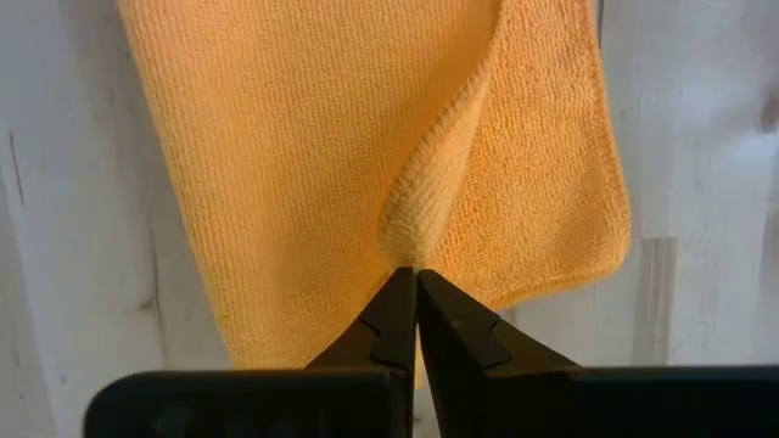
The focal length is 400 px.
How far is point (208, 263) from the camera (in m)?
0.133
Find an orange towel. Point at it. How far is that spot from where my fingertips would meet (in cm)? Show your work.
Where the fingertips would meet: pixel (426, 285), depth ≈ 10.9 cm
Orange towel: pixel (385, 132), depth ≈ 14.2 cm
Forward = object depth − fingertip depth = 14.2 − 10.9 = 3.3 cm
Right of the fingertips ≈ -1.2 cm
Down from the fingertips ≈ -4.9 cm
Distance = √(forward² + right² + down²) = √(3.3² + (-1.2)² + (-4.9)²) = 6.0 cm
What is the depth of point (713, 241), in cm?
17.8
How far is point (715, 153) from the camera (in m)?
0.171
